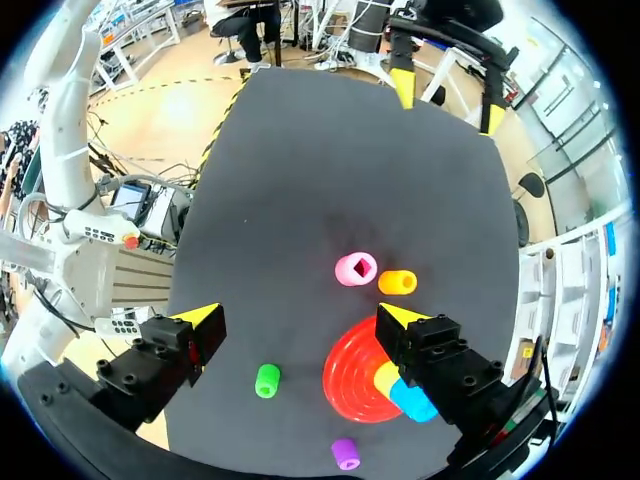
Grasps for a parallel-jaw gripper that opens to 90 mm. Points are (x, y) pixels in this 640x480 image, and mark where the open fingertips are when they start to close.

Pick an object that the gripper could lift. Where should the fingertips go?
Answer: [[250, 372], [287, 384]]

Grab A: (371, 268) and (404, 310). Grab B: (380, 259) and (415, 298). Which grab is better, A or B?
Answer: B

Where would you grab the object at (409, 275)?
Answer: [[393, 263], [394, 302]]

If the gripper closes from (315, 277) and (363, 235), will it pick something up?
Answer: No

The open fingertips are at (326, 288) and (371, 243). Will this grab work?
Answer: Yes

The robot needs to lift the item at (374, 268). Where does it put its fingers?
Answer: [[347, 248], [358, 292]]

